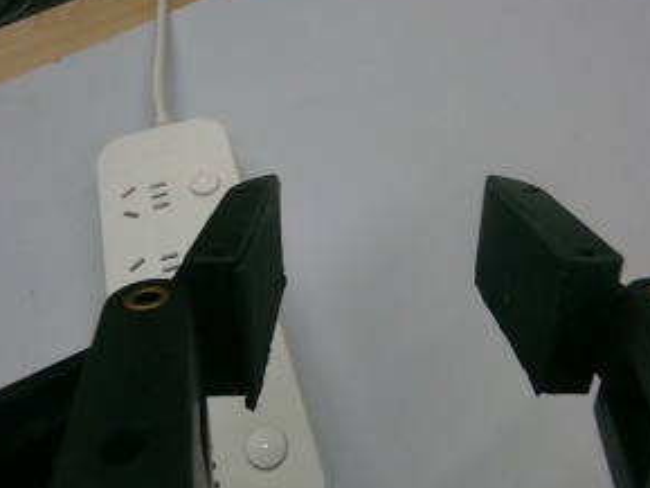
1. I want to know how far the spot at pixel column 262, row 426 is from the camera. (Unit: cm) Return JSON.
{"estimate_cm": 17.8}
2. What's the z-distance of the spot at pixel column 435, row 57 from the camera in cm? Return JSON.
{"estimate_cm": 33.0}
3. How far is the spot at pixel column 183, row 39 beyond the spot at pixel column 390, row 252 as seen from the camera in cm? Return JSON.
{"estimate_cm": 10.2}
